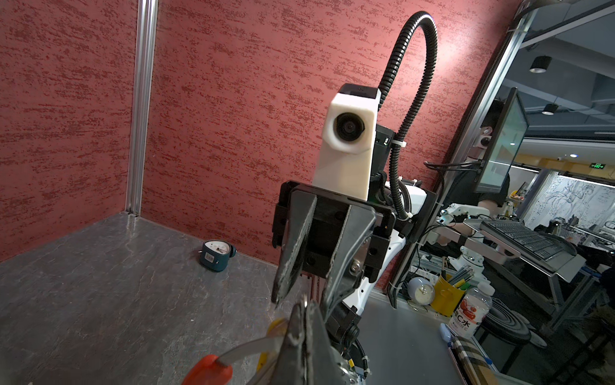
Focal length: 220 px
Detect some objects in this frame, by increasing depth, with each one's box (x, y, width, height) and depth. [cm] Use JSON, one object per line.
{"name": "black keyboard", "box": [481, 220, 83, 41], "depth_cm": 52.7}
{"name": "computer monitor", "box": [474, 88, 55, 105], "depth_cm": 55.1}
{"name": "clear plastic bottle", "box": [448, 282, 47, 56], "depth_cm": 67.1}
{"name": "yellow pen holder", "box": [431, 276, 34, 41], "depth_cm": 79.8}
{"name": "black stool", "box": [478, 298, 53, 76], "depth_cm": 117.7}

